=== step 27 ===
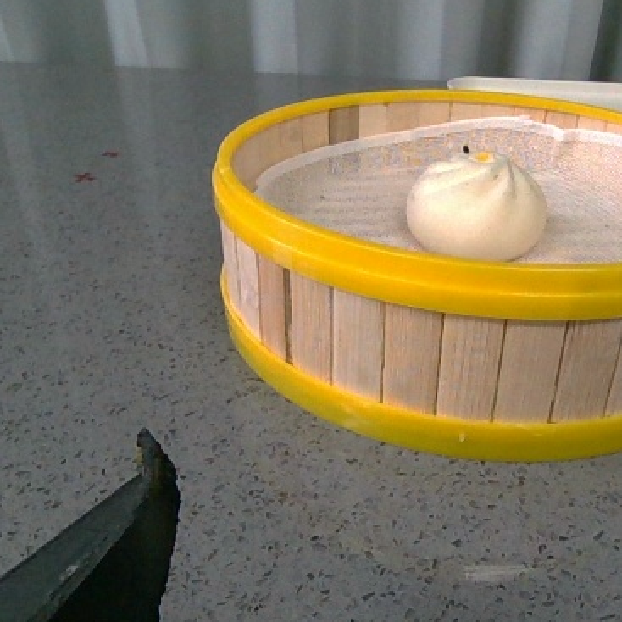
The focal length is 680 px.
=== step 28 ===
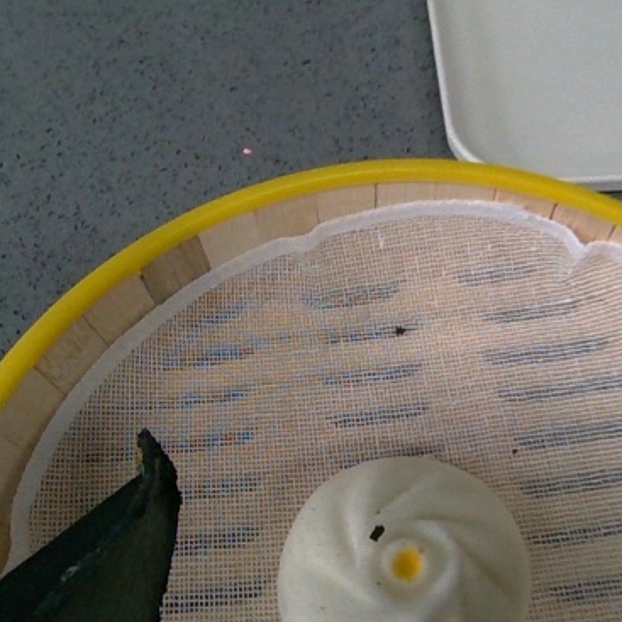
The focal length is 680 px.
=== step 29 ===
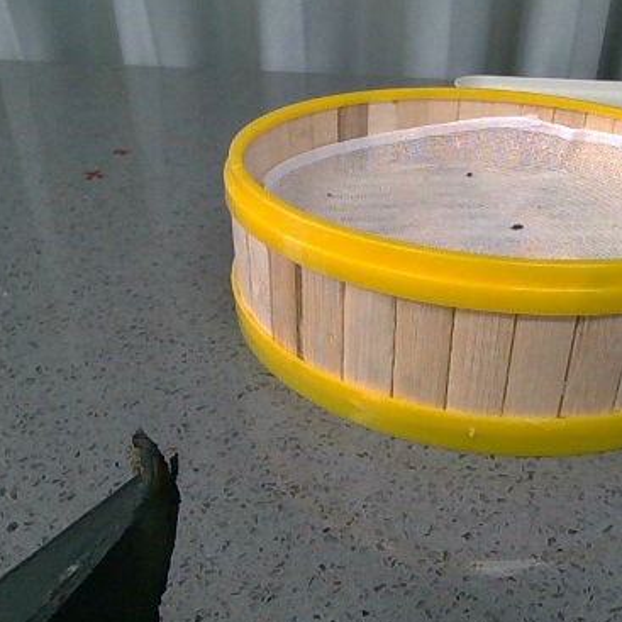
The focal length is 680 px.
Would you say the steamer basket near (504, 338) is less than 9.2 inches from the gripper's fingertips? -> yes
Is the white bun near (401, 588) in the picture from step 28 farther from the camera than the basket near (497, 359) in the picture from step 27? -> no
